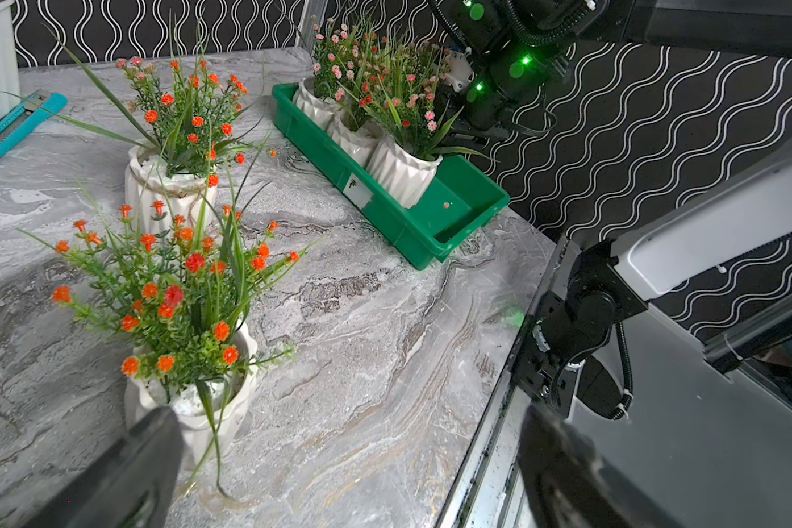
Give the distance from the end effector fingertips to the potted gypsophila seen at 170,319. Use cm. 14.9 cm
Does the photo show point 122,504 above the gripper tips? no
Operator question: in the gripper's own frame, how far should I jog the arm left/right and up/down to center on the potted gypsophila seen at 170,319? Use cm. 9.9 cm to the left; 5.3 cm down
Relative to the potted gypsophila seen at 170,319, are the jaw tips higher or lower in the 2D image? lower
